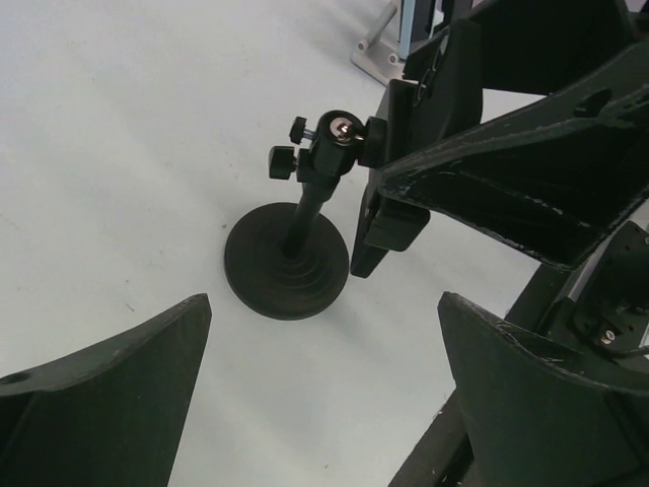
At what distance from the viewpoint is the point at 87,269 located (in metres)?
0.317

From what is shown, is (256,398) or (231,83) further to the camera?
(231,83)

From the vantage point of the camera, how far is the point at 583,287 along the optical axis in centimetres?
42.7

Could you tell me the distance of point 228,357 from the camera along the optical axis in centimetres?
31.3

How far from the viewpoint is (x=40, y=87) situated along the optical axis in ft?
1.263

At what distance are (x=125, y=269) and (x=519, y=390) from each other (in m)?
0.318

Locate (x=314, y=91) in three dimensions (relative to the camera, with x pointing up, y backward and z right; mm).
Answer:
(187, -478, -16)

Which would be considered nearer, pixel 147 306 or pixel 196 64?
pixel 147 306

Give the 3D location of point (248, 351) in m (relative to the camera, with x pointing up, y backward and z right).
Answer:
(-0.084, -0.319, -0.064)

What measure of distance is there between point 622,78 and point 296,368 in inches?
11.02

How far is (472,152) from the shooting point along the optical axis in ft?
0.455

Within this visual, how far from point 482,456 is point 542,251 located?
3.25 inches

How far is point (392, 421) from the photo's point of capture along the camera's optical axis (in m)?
0.321

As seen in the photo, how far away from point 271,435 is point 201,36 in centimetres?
44.9

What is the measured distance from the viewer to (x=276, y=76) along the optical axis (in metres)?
0.474

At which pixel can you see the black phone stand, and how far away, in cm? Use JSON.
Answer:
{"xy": [286, 266], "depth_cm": 34.4}

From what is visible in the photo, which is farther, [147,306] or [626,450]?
[147,306]

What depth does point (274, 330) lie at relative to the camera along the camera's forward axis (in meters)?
0.332
